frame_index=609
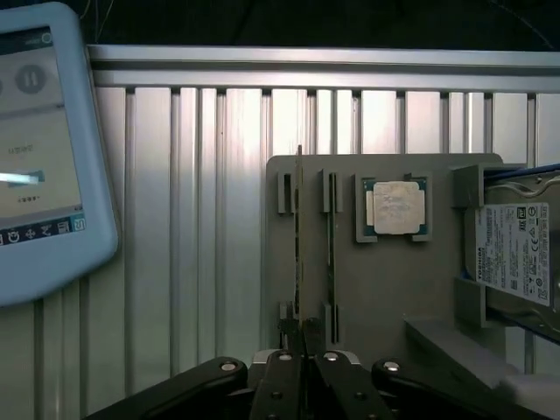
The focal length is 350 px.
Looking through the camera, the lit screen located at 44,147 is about 10.5 inches away.
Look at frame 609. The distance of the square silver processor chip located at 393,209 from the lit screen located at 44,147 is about 11.2 inches.
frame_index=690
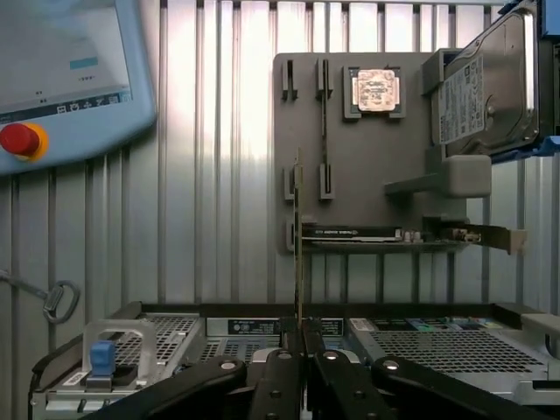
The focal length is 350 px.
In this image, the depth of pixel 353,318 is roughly 14.2 inches.
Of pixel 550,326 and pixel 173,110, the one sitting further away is pixel 173,110.
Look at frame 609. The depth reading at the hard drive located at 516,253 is 9.0 inches.
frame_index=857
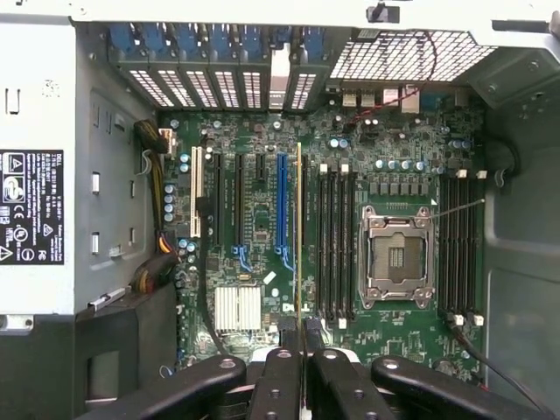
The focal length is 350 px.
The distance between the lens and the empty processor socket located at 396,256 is 13.5 inches.
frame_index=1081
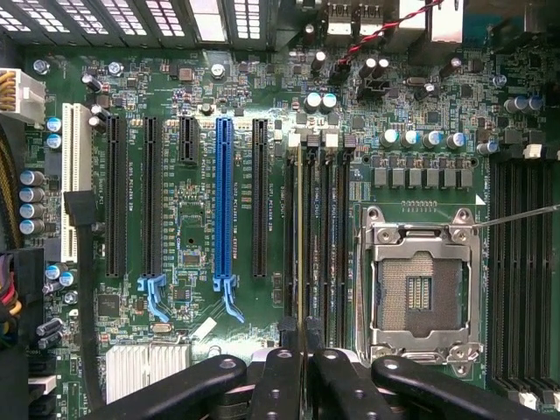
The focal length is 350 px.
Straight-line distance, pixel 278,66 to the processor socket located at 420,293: 6.3 inches.
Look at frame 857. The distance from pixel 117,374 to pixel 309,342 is 5.9 inches.
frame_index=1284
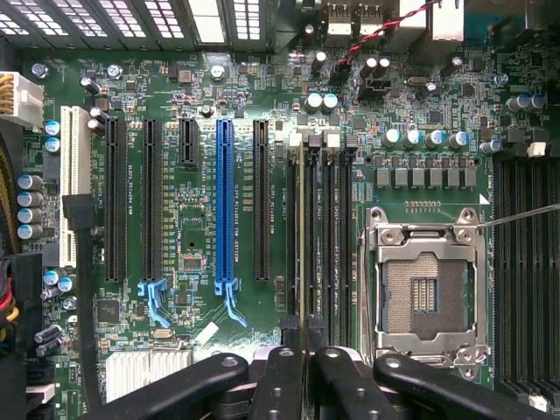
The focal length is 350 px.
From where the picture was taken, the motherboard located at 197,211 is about 7.8 inches away.
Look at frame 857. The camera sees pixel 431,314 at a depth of 13.7 inches.
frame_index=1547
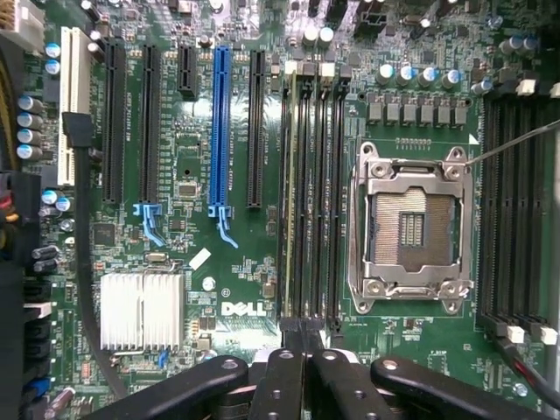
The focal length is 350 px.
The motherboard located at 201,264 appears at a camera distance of 8.0 inches.
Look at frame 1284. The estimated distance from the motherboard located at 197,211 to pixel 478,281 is 6.7 inches.
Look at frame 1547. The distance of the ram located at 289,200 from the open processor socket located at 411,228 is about 3.0 inches.
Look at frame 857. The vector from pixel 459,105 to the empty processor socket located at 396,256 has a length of 6.1 inches.
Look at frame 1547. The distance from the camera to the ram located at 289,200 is 8.0 inches.
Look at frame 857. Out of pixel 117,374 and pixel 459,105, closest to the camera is pixel 117,374.
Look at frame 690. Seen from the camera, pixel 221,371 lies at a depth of 3.7 inches.
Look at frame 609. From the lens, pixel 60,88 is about 10.6 inches away.
